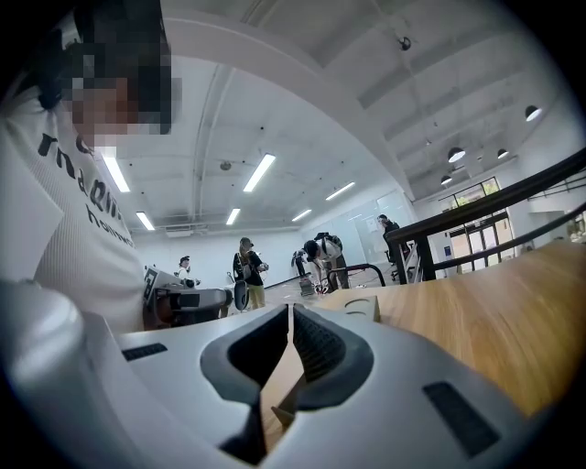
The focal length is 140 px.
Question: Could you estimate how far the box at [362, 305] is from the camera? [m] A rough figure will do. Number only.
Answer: 0.4

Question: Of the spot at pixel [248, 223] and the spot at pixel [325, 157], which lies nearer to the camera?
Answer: spot at pixel [325, 157]

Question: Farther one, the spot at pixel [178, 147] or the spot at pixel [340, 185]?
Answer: spot at pixel [340, 185]

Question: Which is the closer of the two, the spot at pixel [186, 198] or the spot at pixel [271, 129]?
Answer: spot at pixel [271, 129]

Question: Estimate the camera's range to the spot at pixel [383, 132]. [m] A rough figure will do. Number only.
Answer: 2.6

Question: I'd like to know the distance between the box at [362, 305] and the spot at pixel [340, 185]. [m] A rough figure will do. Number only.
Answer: 5.3

